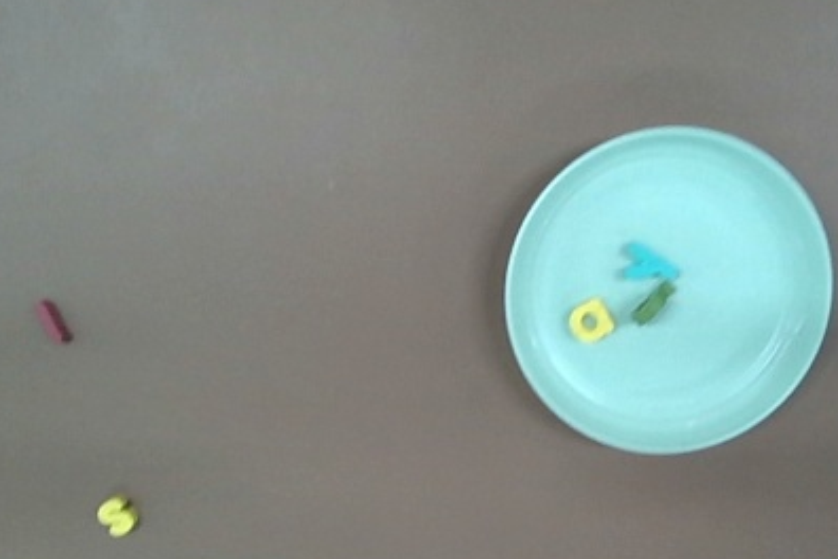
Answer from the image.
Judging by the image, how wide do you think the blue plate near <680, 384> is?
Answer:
7.7 in, roughly.
